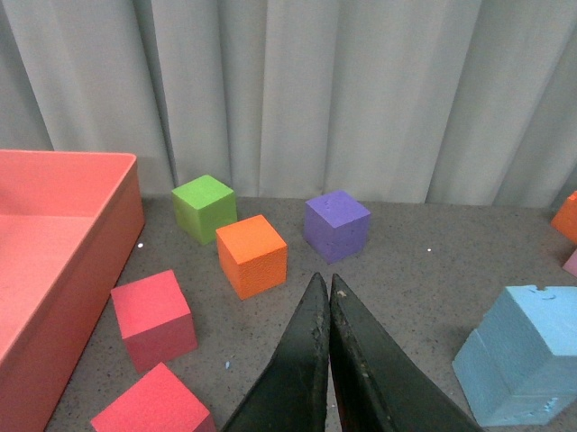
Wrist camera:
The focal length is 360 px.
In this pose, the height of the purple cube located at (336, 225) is 0.065 m.
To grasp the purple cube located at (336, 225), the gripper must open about 0.095 m.
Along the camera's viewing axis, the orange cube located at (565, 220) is 0.539 m out.
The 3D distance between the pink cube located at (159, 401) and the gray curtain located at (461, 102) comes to 0.515 m.
